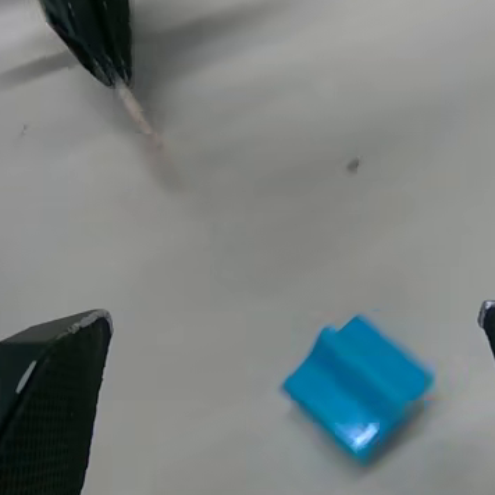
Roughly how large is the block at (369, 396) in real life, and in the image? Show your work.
Real span ≈ 3.2 cm
Endpoints: (312, 348), (402, 423)
Span in pixels = √((402 − 312)² + (423 − 348)²) = 117 px
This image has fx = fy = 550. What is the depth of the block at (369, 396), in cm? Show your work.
Depth = focal length × real span / span in pixels = 550 × 3.2 / 117 = 15.0 cm
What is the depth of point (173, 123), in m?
0.24
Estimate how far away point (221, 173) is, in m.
0.23
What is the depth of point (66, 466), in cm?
7.7
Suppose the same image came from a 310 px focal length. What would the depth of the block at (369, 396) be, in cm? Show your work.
Depth = focal length × real span / span in pixels = 310 × 3.2 / 117 = 8.5 cm
